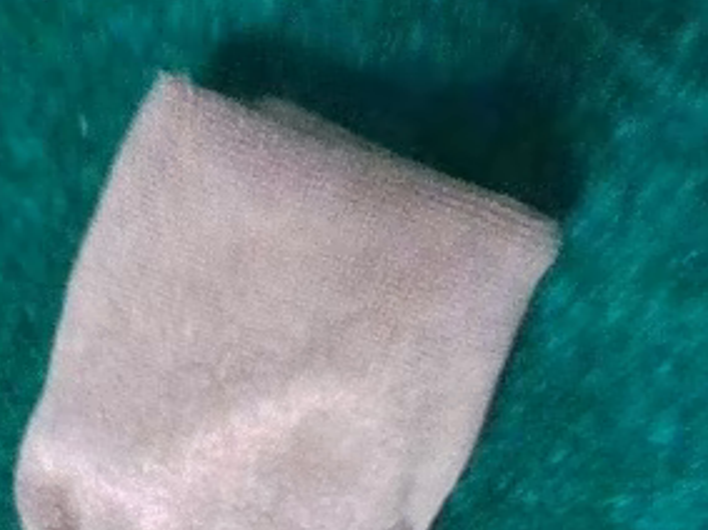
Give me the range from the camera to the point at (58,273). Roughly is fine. 29 centimetres
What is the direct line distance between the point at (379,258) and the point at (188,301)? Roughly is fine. 3 centimetres
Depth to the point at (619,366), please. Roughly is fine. 30 centimetres
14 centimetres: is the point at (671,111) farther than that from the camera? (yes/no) Yes
